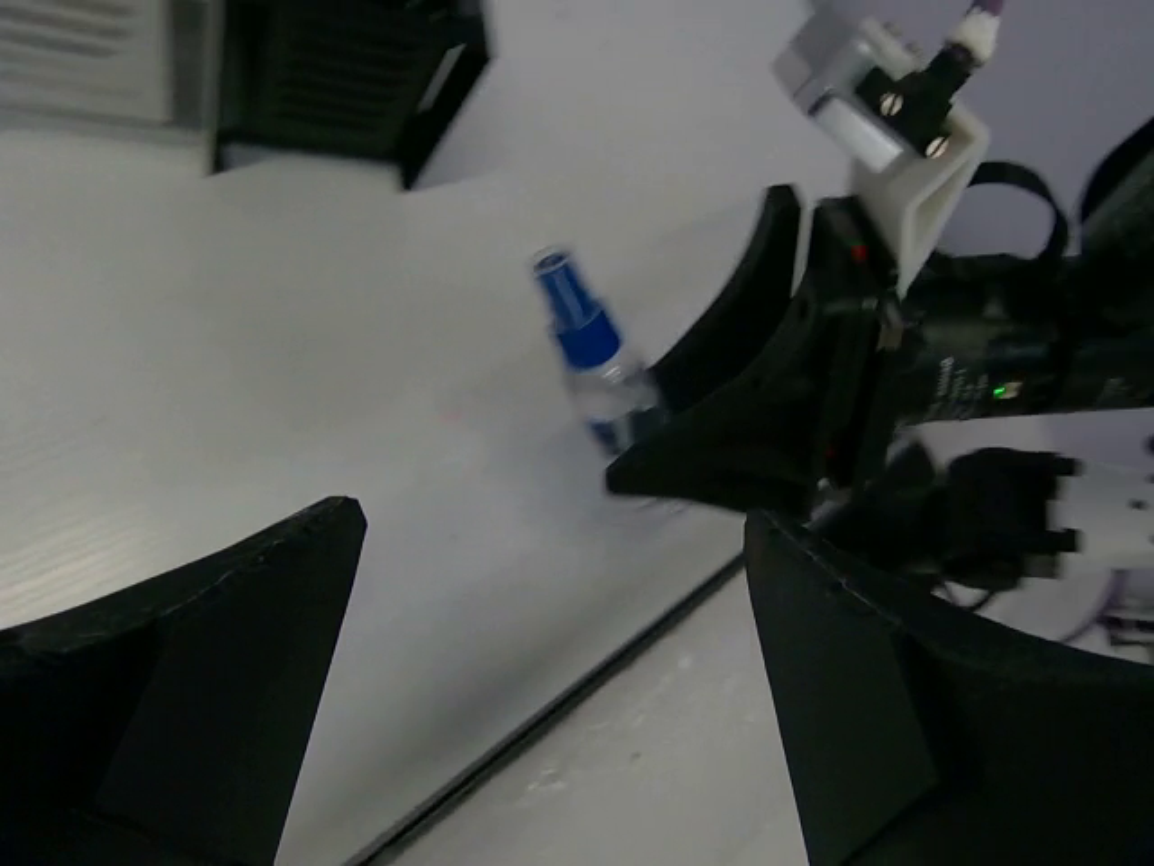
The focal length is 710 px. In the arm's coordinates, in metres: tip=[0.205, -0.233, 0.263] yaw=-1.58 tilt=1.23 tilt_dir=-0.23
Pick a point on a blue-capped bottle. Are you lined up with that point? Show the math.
Blue-capped bottle: at (610, 383)
Going straight down, the gripper lands at: (308, 591)
Error right in the image ≈ 0.061 m
Error up in the image ≈ 0.065 m
Image right, in the arm's axes = (cos(yaw), sin(yaw)) = (cos(-1.58), sin(-1.58)) = (-0.009, -1.000)
Image up, in the arm's axes = (-sin(yaw), cos(yaw)) = (1.000, -0.009)
Move = error right × image right + error up × image up = 0.061 × (-0.009, -1.000) + 0.065 × (1.000, -0.009) = (0.064, -0.062) m
Target = tip + move = (0.205, -0.233) + (0.064, -0.062) = (0.269, -0.295) m
Distance to move = √(0.064² + (-0.062)²) = 0.089 m
Lined up (within 0.02 m)? 0.089 ≥ 0.02, so no
